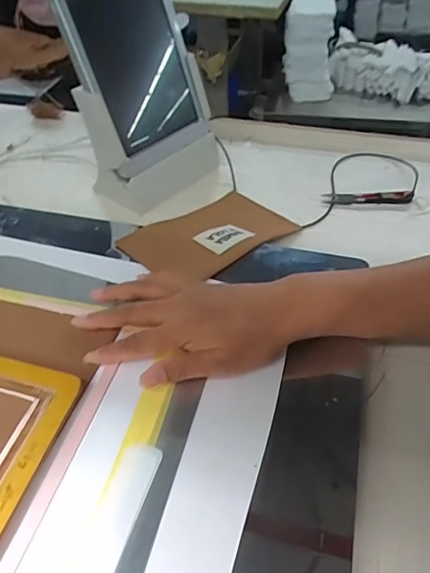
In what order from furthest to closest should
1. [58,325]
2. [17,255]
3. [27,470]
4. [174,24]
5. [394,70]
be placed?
1. [394,70]
2. [174,24]
3. [17,255]
4. [58,325]
5. [27,470]

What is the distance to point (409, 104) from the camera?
1527mm

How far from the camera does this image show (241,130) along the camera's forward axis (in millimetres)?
679

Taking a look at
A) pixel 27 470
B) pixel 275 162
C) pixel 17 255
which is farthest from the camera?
pixel 275 162

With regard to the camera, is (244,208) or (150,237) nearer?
(150,237)

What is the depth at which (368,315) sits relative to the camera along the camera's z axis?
14.04 inches

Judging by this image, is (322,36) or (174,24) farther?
(322,36)

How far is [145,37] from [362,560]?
0.59 m

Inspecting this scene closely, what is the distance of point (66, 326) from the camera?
397 mm

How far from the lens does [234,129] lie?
680 mm

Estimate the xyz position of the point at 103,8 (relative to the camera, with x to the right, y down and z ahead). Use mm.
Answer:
(-137, -341, 567)

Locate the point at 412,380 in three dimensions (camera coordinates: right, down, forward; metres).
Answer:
(0.164, 0.078, 0.379)

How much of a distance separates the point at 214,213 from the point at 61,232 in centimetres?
17.4

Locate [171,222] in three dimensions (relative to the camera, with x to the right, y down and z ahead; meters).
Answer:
(-0.048, -0.070, 0.505)

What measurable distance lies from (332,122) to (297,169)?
1.12m

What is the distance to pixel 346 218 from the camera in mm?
536

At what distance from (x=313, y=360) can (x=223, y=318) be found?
9.7cm

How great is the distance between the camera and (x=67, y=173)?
62.7 centimetres

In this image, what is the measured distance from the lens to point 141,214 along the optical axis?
0.56 m

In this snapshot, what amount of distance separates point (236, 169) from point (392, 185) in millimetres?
204

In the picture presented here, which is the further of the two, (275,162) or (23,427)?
(275,162)

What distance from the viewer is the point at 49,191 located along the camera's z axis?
0.59 meters

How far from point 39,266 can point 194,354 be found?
0.705 feet
